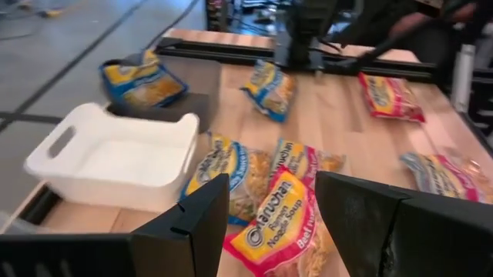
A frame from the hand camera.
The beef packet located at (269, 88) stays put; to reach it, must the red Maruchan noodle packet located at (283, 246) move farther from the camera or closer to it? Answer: farther
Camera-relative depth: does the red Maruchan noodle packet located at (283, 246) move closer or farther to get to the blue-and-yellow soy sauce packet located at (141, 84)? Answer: farther
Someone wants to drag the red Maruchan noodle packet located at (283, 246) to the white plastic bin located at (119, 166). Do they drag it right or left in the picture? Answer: left
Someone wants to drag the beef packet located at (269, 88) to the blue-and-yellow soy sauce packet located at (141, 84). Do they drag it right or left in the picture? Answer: left
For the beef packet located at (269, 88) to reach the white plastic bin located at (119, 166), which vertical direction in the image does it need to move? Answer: down
